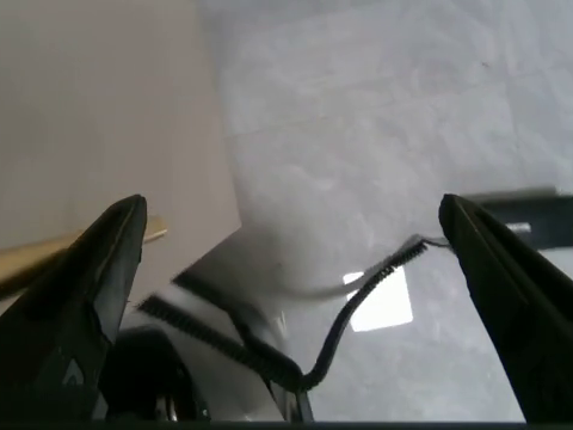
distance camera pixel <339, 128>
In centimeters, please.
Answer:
Around 74.5 centimeters.
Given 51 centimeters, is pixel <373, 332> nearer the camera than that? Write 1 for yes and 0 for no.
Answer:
0
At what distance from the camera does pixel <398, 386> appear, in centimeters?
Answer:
It's 76.0 centimeters away.
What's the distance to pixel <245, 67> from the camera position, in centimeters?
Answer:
The camera is 74.1 centimeters from pixel <245, 67>.
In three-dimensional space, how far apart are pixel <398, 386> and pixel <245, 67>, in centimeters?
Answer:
Roughly 67.9 centimeters in a straight line.
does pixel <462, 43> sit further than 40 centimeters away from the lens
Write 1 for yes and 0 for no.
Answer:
1
